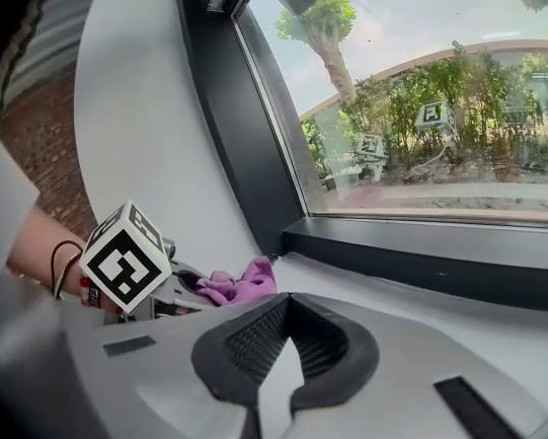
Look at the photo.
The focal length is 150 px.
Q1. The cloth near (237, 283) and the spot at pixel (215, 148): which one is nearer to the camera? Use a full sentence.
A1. For the cloth near (237, 283) versus the spot at pixel (215, 148), closer to the camera is the cloth near (237, 283).

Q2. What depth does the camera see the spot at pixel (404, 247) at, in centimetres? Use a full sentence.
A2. The range from the camera to the spot at pixel (404, 247) is 13.2 centimetres.

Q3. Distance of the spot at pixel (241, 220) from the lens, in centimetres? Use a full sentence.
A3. The distance between the lens and the spot at pixel (241, 220) is 31.9 centimetres.

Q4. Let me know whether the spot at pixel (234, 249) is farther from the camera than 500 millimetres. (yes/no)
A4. no

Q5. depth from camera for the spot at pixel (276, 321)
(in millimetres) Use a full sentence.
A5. Seen from the camera, the spot at pixel (276, 321) lies at a depth of 89 millimetres.

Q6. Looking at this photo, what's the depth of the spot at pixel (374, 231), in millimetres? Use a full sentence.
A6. The distance from the camera to the spot at pixel (374, 231) is 186 millimetres.

